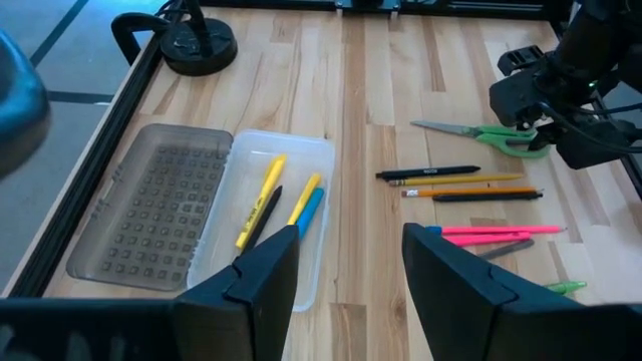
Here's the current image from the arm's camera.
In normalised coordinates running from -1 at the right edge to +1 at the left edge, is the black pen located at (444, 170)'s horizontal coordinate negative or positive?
Negative.
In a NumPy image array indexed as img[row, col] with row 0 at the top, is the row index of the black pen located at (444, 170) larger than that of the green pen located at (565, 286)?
No.
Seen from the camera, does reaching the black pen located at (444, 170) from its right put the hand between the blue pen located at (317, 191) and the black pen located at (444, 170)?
No.
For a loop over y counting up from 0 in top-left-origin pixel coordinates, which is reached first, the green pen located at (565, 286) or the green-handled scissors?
The green-handled scissors.
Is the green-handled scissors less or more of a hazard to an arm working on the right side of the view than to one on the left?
More.
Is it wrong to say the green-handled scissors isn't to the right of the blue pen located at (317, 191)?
Yes.
